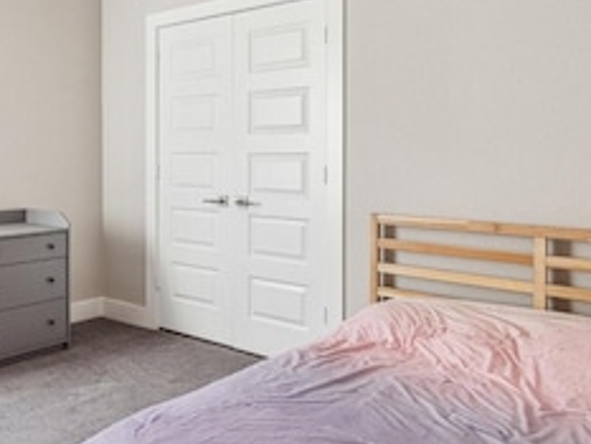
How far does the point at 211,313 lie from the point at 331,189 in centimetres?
116

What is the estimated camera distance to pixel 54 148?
424 cm

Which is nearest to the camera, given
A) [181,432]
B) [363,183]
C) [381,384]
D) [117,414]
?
[181,432]

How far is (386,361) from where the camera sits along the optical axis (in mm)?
2581

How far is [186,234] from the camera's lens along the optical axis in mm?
4265

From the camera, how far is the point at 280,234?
12.7ft

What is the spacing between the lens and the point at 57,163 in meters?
4.27

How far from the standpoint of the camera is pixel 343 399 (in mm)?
2151

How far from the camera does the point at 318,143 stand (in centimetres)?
371

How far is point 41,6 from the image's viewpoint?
406 centimetres

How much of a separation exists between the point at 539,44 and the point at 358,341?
1502 millimetres

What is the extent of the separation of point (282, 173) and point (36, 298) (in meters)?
1.62

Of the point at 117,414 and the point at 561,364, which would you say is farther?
the point at 117,414

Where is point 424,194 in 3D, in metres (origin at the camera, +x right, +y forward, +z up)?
(0.56, 3.44, 0.15)

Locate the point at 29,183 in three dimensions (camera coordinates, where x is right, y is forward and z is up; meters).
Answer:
(-1.77, 4.08, 0.25)

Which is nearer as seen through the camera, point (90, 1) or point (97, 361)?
point (97, 361)

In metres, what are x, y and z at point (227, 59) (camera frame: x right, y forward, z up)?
(-0.44, 3.99, 1.00)

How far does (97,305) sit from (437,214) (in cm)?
248

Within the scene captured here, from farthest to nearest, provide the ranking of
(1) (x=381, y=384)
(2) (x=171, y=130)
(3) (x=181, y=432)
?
(2) (x=171, y=130), (1) (x=381, y=384), (3) (x=181, y=432)

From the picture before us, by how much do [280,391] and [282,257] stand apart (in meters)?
1.77

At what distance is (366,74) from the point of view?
11.6 feet

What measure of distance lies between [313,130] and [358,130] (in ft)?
0.87

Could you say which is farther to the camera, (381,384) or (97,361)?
(97,361)
